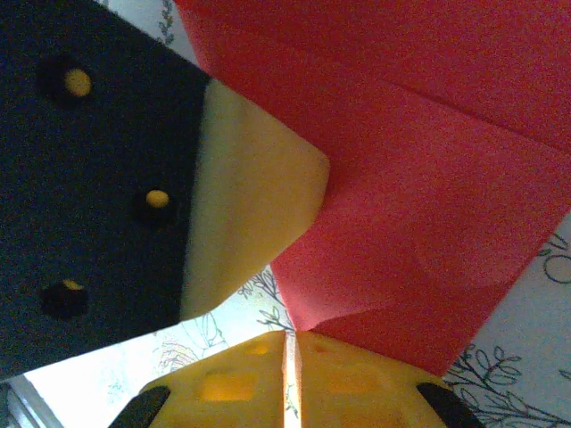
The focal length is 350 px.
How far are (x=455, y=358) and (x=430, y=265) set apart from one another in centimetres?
2.1

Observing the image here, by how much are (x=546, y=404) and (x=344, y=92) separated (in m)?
0.071

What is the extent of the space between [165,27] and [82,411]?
0.646 ft

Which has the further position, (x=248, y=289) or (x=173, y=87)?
(x=248, y=289)

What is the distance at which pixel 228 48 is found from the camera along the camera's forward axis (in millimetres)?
84

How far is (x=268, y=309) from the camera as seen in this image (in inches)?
3.83

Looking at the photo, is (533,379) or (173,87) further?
(533,379)

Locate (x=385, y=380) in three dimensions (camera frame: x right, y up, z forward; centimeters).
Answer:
(1.8, -3.1, 6.5)

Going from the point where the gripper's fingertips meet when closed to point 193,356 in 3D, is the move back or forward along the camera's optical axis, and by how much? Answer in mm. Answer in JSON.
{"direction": "forward", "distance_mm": 27}

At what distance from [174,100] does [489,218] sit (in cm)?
5.6

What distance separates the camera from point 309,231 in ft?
0.265

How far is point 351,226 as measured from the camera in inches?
2.98

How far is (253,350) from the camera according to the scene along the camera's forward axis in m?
0.077

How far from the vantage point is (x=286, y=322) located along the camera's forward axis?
9.5cm

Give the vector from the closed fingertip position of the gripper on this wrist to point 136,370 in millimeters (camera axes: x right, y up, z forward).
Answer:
(-65, -30, 51)

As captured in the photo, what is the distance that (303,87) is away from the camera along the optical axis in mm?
75

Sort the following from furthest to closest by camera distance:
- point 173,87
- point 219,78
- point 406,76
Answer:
point 219,78 → point 406,76 → point 173,87

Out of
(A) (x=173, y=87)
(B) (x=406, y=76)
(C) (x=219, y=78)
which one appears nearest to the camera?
(A) (x=173, y=87)

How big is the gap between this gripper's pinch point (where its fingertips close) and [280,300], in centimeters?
1.3

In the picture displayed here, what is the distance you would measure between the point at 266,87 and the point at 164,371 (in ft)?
0.367

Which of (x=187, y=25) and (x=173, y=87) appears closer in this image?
(x=173, y=87)

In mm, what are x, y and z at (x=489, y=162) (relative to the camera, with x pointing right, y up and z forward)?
(35, 9, 60)

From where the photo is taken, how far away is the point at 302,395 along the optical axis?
0.201ft

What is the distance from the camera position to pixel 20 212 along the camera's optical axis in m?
0.040

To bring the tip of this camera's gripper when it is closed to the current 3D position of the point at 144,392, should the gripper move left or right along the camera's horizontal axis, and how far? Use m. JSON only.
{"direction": "left", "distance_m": 0.027}

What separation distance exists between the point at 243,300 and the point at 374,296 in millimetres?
41

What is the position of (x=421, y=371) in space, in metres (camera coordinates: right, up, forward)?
(0.026, -0.031, 0.068)
